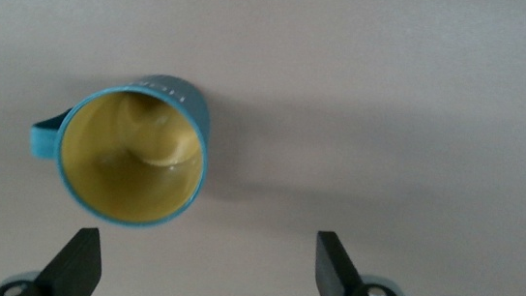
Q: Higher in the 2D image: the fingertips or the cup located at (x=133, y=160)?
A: The cup located at (x=133, y=160).
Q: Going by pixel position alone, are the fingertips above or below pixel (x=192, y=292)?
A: Above.
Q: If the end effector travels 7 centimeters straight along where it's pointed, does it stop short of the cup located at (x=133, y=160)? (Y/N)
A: Y.
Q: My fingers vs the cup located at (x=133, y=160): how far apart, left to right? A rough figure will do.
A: Left 7 centimeters.
